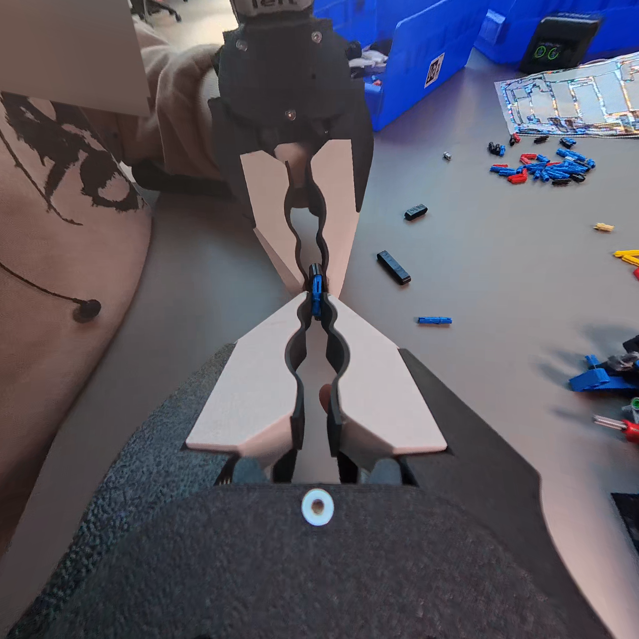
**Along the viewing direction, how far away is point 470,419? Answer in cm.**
7.0 cm

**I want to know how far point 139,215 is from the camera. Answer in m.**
0.272 m

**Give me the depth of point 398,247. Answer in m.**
0.253 m

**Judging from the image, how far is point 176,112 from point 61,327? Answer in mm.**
199 mm

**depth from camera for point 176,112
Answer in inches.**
9.1 in

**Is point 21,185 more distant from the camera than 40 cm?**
no

